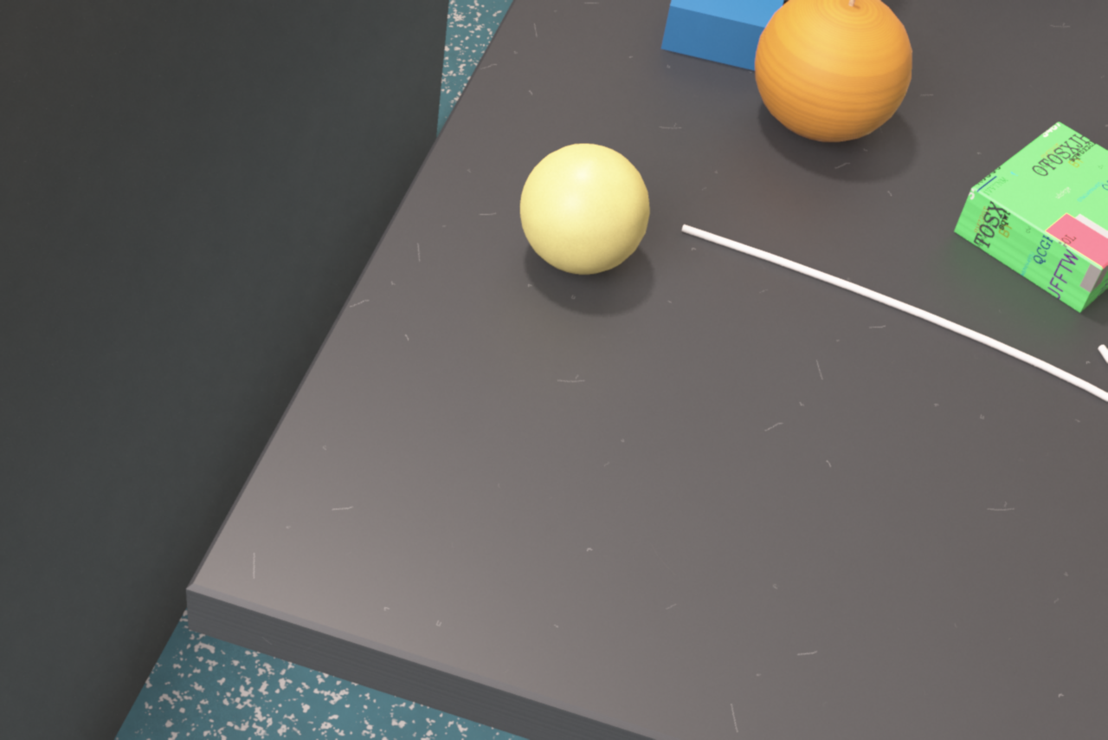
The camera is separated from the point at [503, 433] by 66.9 centimetres.
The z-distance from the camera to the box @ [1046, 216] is 76.3 centimetres.
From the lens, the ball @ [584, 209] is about 69.8 centimetres away.
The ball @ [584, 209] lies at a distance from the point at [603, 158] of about 2.6 centimetres.
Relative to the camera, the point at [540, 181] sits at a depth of 70.8 centimetres.
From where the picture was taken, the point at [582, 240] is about 70.2 centimetres away.
